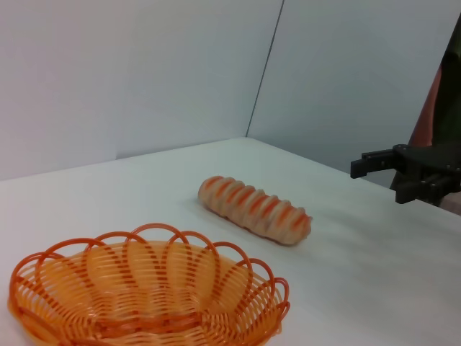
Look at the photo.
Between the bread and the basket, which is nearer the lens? the basket
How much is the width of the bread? 2.0 inches
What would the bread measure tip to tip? 5.5 inches
